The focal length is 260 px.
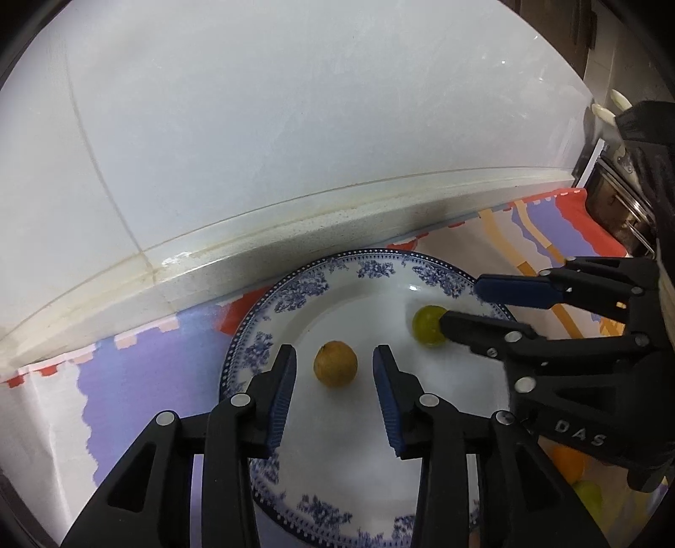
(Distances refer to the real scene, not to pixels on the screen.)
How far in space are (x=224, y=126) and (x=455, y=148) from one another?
0.19 m

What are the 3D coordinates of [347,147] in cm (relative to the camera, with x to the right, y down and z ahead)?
(0.8, -9.1, 15.3)

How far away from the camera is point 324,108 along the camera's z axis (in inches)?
4.89

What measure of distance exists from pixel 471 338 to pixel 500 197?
0.771ft

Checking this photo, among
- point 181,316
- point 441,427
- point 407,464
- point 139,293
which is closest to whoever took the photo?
point 441,427

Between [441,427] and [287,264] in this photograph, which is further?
[287,264]

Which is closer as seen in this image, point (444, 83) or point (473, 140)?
point (444, 83)

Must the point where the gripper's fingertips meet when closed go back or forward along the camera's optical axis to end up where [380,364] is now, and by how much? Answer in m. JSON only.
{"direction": "back", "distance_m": 0.029}

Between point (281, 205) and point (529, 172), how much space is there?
0.35 metres

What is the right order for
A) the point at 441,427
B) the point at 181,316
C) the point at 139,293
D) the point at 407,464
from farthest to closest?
the point at 181,316, the point at 139,293, the point at 407,464, the point at 441,427

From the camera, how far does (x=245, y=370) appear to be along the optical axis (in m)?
0.15

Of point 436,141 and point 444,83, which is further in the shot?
point 436,141

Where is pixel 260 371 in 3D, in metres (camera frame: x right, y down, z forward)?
(-0.045, 0.052, 0.148)

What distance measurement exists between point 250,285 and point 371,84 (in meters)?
0.16

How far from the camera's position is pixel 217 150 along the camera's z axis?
117 millimetres

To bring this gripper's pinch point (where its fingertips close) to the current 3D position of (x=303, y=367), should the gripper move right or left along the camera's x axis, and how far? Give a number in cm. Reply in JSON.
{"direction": "left", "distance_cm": 1.9}

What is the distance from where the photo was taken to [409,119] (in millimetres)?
151

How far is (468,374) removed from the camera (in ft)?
0.51

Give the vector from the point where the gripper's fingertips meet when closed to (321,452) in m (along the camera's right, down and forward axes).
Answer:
(-0.007, 0.060, -0.005)

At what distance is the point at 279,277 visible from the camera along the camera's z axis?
193mm

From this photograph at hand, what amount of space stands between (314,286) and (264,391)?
110mm

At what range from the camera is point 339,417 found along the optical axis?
0.14 meters

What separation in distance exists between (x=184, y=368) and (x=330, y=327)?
0.348ft

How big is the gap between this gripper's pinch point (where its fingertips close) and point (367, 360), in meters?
0.04

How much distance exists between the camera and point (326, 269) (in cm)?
19.5

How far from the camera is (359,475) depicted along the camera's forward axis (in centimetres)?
11.8

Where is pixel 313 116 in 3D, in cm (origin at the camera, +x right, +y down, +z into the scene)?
(-1.2, -9.8, 12.6)
